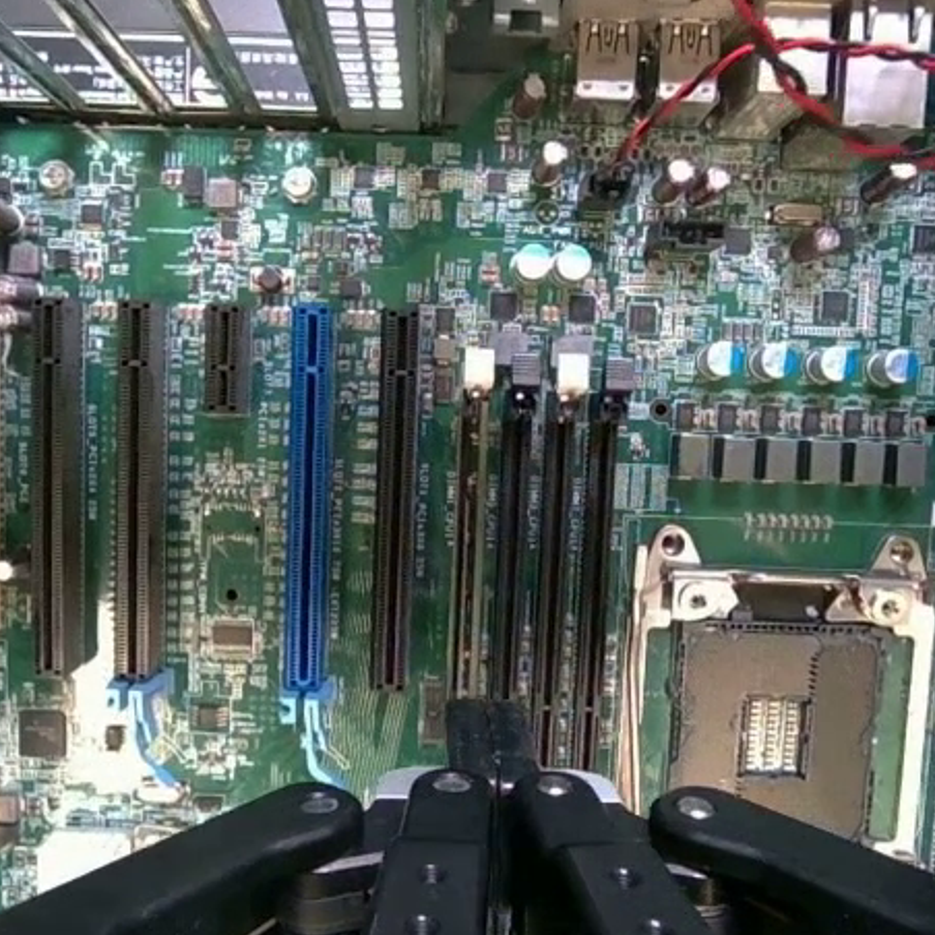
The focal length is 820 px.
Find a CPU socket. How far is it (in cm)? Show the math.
Location: (776, 702)
Endpoints: (624, 682), (930, 697)
Apparent span = sqrt((930 - 624)^2 + (697 - 682)^2) = 306 px
Physical span: about 7.7 cm
Depth = focal length * physical span / apparent span = 820 * 7.7 / 306 = 20.6 cm
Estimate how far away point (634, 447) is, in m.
0.196
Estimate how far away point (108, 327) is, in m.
0.195
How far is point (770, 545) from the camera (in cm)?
19.8
